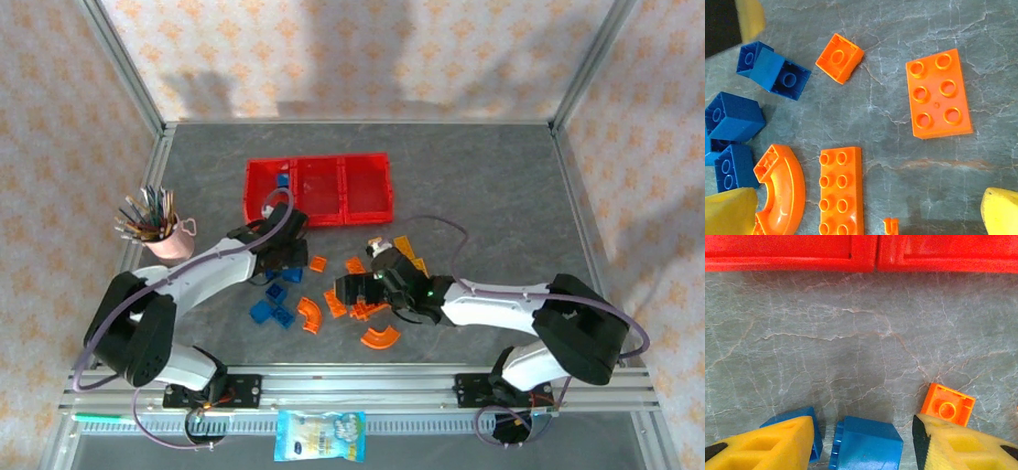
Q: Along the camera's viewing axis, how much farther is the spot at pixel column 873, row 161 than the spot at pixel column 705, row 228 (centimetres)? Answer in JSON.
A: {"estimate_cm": 9.4}
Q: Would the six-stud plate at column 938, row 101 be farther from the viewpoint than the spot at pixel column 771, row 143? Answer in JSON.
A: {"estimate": false}
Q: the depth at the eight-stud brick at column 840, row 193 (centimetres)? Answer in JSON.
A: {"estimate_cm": 15.8}
